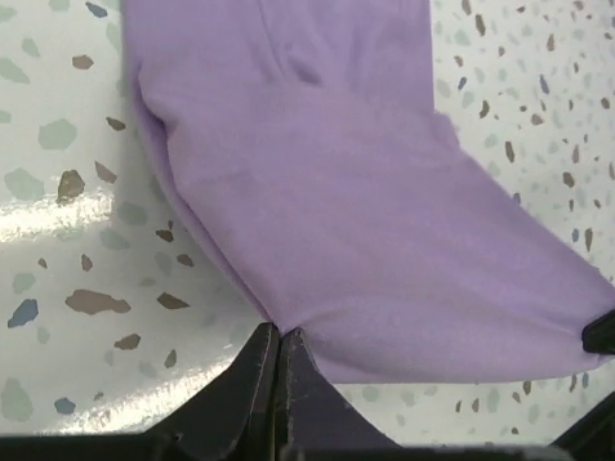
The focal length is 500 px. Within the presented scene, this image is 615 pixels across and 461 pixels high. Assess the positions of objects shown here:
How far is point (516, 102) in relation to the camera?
0.481m

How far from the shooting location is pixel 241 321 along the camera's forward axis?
297mm

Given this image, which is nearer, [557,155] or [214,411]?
[214,411]

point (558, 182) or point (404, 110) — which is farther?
point (558, 182)

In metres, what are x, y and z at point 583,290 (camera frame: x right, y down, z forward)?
(0.160, 0.035, 0.289)

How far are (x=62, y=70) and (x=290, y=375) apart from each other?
232mm

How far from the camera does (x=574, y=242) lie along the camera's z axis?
1.666 feet

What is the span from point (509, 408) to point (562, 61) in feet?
1.202

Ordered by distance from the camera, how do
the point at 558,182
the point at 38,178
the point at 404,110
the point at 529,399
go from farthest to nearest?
the point at 558,182, the point at 529,399, the point at 404,110, the point at 38,178

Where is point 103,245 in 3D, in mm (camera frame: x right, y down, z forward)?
(-106, 8, 260)

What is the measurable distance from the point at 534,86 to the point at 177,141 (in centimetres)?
38.7

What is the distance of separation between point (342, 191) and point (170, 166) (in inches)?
4.14

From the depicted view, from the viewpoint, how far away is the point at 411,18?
404 millimetres

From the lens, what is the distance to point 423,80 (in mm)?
401

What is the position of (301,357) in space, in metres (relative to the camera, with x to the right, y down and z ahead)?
(-0.001, 0.028, 0.111)

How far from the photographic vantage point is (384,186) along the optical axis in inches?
13.06

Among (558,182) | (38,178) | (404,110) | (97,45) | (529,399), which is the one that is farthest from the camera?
(558,182)

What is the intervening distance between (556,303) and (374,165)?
140 millimetres

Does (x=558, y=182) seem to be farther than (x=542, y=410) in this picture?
Yes

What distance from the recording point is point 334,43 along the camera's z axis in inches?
14.03

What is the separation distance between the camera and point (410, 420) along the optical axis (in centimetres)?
35.9

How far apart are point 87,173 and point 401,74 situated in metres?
0.244

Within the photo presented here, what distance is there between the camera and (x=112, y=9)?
27.9cm
